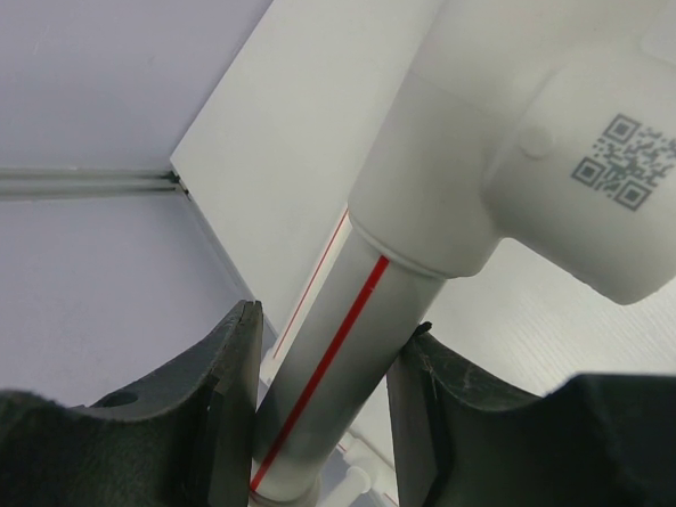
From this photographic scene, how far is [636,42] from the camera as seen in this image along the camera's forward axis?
8.2 cm

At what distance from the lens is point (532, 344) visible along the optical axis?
1.498 feet

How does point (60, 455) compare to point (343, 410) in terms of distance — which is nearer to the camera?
point (60, 455)

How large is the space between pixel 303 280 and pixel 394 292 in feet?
1.650

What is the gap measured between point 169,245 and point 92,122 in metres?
0.205

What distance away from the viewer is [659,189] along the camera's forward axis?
7.9 cm

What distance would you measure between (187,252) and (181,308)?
0.108 meters

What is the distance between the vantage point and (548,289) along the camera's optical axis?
0.441 meters

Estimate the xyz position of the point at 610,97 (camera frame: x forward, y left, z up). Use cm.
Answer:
(8.2, -5.0, 2.9)

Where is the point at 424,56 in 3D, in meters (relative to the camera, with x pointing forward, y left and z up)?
(0.094, -0.018, 0.041)

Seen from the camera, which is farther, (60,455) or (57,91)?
(57,91)

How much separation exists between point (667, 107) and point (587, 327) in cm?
40.4

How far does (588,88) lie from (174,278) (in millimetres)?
650

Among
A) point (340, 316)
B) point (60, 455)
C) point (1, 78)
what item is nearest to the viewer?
point (60, 455)

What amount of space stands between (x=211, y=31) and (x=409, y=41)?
0.253m

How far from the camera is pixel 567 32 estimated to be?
0.083 meters

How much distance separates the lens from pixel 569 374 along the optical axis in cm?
44.2

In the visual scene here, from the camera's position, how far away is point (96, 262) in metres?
0.588

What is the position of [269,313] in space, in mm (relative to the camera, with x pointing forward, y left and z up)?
(645, 99, -87)

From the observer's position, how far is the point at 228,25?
1.853 ft

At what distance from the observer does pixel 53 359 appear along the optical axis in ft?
1.590

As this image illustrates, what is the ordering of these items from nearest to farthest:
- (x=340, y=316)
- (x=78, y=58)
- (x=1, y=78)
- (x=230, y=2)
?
(x=340, y=316), (x=1, y=78), (x=78, y=58), (x=230, y=2)

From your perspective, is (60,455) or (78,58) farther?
(78,58)
